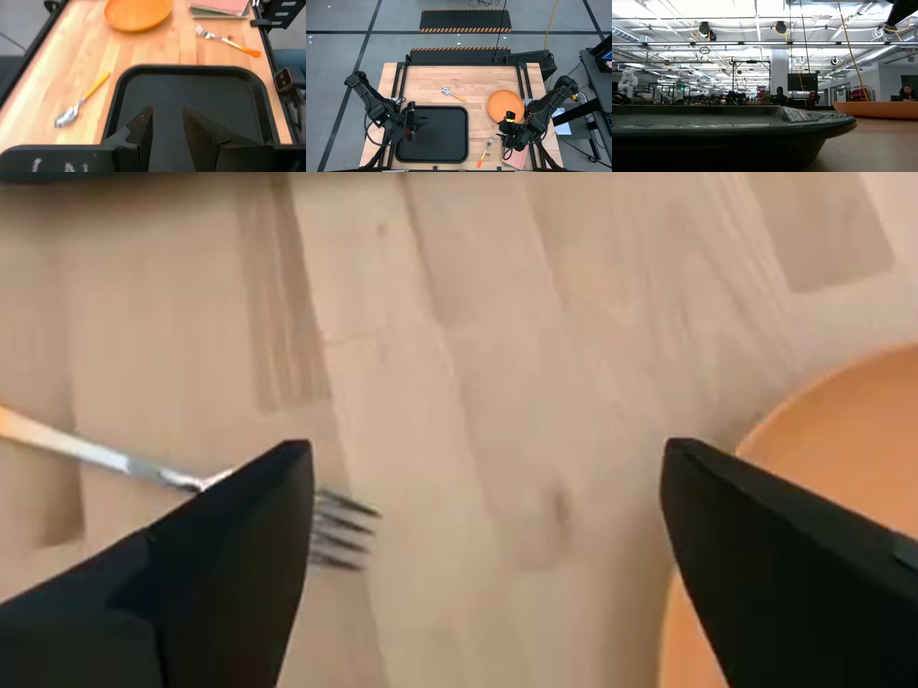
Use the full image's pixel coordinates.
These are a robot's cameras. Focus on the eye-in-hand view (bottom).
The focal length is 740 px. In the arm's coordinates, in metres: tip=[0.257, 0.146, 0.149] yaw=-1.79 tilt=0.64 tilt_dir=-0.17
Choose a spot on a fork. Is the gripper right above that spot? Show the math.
Fork: at (97, 450)
Going straight down, the gripper lands at: (457, 519)
Error right in the picture ≈ -0.130 m
Error up in the picture ≈ 0.022 m
Picture right, in the arm's axes = (cos(yaw), sin(yaw)) = (cos(-1.79), sin(-1.79)) = (-0.217, -0.976)
Picture up, in the arm's axes = (-sin(yaw), cos(yaw)) = (0.976, -0.217)
Move = error right * picture right + error up * picture up = -0.130 * (-0.217, -0.976) + 0.022 * (0.976, -0.217) = (0.050, 0.122) m
Goal = tip + move = (0.257, 0.146) + (0.050, 0.122) = (0.307, 0.268) m
Length of the move = sqrt(0.050^2 + 0.122^2) = 0.132 m
Lined up (within 0.02 m)? 0.132 >= 0.02, so no
